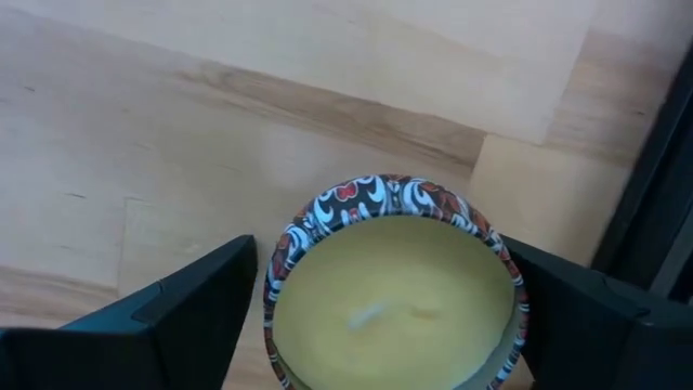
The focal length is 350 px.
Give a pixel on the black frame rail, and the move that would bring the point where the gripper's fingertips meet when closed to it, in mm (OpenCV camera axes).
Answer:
(661, 206), offset (77, -15, -12)

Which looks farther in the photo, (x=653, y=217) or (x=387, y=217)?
(x=653, y=217)

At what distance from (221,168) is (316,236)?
0.046 metres

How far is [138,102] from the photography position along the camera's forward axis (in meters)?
0.096

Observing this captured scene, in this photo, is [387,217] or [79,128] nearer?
[387,217]

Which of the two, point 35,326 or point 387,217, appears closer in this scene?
point 387,217

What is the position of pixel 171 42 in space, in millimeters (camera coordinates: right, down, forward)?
(-46, -40, 92)

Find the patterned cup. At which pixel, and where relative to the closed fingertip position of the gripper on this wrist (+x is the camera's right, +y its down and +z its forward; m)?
(395, 286), offset (0.001, 0.002, -0.030)

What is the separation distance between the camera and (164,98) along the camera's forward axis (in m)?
0.096

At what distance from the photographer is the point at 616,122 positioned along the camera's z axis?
10.4 cm

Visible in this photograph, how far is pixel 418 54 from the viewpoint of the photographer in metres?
0.096

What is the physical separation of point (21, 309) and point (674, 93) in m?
0.204

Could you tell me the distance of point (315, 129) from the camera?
0.100m

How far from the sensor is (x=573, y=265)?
0.081 meters

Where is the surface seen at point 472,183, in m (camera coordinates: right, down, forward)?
(0.038, -0.003, 0.106)

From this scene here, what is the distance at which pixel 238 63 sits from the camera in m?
0.094

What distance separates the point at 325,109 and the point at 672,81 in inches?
3.86

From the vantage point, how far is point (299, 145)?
10.1cm

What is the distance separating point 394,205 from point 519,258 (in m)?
0.042
